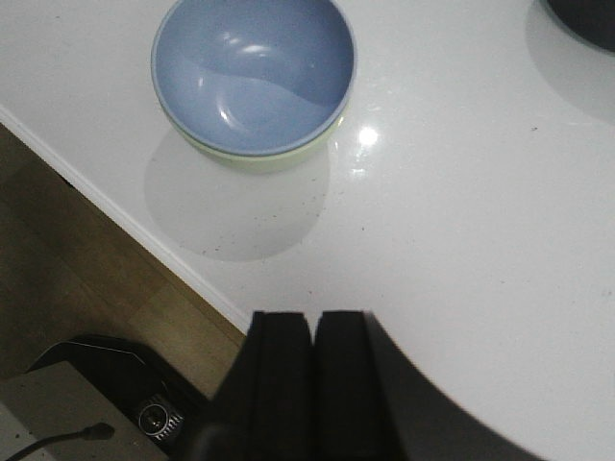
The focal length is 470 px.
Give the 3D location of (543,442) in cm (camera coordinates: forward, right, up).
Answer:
(29.6, 14.8, -13.8)

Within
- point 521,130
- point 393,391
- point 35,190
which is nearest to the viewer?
point 393,391

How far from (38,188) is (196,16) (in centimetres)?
110.0

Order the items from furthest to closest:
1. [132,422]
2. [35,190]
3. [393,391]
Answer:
[35,190], [132,422], [393,391]

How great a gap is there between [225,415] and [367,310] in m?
0.254

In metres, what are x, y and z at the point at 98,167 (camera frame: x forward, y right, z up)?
(0.360, -0.156, 0.039)

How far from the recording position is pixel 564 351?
31.8 cm

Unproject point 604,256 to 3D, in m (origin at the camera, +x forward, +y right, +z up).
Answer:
(0.345, 0.217, -0.027)

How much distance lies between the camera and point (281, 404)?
0.080 metres

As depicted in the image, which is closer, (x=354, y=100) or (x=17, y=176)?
(x=354, y=100)

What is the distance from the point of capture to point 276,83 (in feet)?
1.207

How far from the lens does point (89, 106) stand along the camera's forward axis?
381 mm

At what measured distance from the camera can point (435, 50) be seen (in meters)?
0.415

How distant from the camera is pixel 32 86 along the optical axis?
1.266ft

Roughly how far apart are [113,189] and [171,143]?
0.056 m

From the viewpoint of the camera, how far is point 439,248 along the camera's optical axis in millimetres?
343

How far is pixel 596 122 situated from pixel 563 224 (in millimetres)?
102

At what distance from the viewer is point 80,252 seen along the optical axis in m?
1.179

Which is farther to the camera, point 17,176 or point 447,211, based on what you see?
point 17,176

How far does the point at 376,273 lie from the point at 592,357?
15.1 centimetres

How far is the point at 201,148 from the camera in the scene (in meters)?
0.307

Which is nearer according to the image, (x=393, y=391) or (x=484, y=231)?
(x=393, y=391)

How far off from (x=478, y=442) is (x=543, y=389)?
0.282 meters
